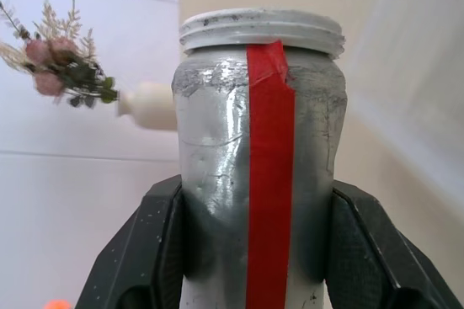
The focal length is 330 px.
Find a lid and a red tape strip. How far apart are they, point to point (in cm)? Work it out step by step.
Lid: pixel (237, 25), depth ~ 7.2 cm
Red tape strip: pixel (271, 96), depth ~ 7.0 cm
Offset across the image ~ 1.7 cm
Depth offset = 7.2 - 7.0 = 0.2 cm
Distance = sqrt(offset across the image**2 + depth offset**2) = sqrt(1.7**2 + 0.2**2) = 1.7 cm
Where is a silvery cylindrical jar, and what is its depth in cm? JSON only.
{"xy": [210, 96], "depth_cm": 7.4}
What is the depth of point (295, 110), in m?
0.071
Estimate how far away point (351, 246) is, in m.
0.072
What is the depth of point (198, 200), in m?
0.079
